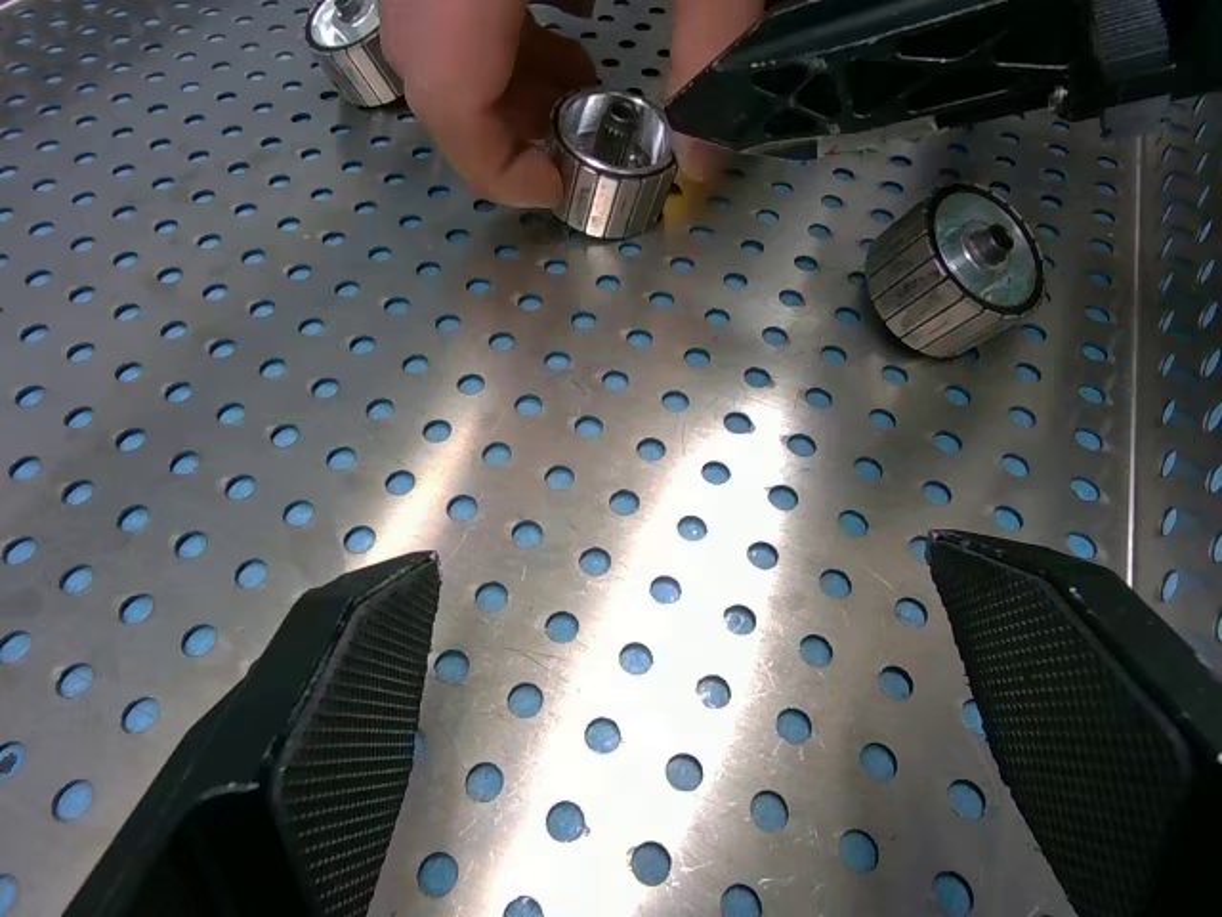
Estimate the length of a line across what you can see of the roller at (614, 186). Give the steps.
Real size ≈ 3.9 cm
Endpoints: (607, 91), (619, 240)
Size in pixels = √((619 − 607)² + (240 − 91)²) = 149 px
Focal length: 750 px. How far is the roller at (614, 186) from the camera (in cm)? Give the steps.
Distance from the camera = focal length × real size ÷ size in pixels = 750 × 3.9 ÷ 149 = 19.6 cm
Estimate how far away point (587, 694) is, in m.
0.144
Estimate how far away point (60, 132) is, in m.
0.244
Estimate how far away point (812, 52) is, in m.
0.132
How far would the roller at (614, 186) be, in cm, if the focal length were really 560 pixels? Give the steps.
Distance from the camera = focal length × real size ÷ size in pixels = 560 × 3.9 ÷ 149 = 14.7 cm
